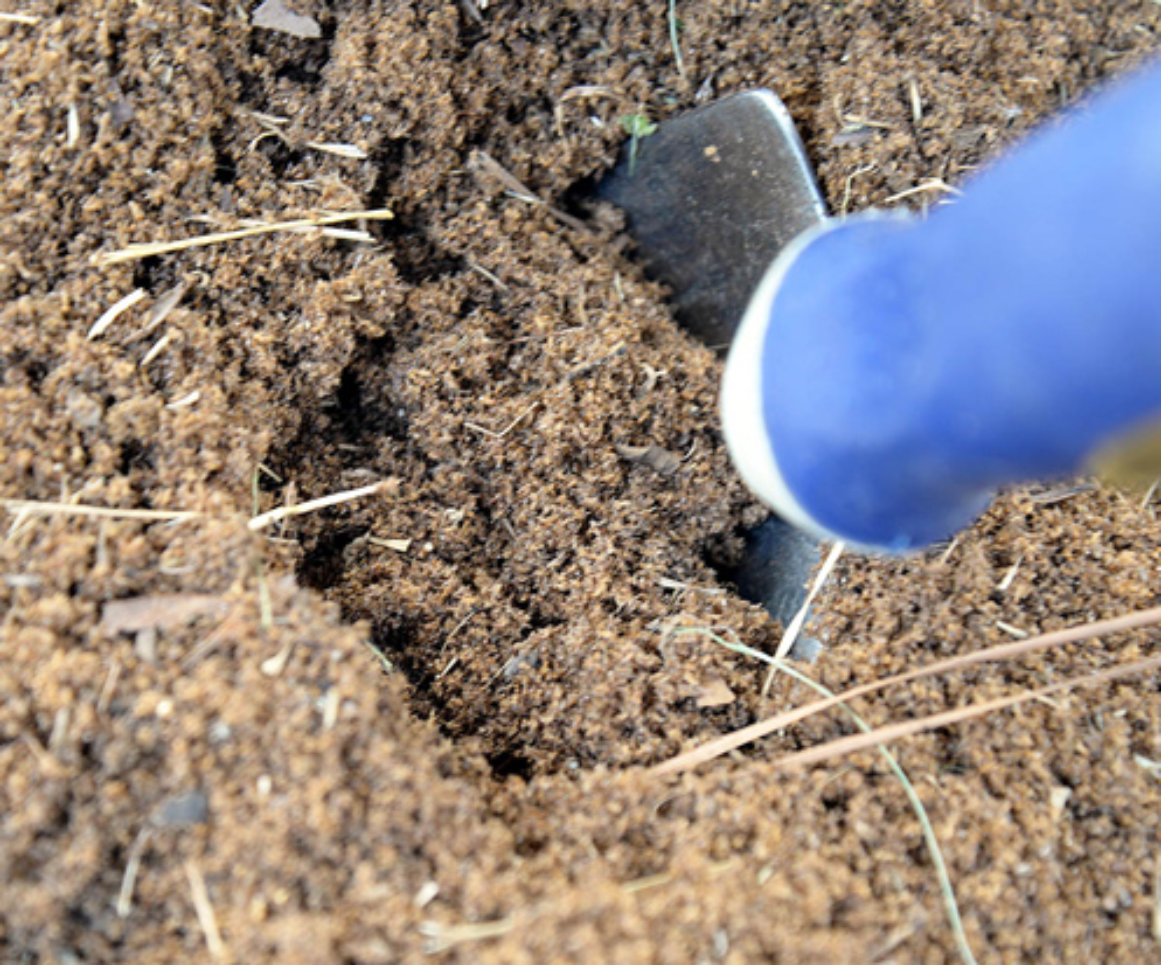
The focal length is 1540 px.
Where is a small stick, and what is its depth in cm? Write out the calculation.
Location: (232, 237)
Edges: (94, 260), (388, 211)
Size in the image = sqrt((388 - 94)**2 + (260 - 211)**2) = 298 px
True size ~ 7.3 cm
Distance from the camera = focal length * true size / size in the image = 1540 * 7.3 / 298 = 37.7 cm
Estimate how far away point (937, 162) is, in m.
0.421
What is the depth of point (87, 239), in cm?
37.5
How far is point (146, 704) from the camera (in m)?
0.323
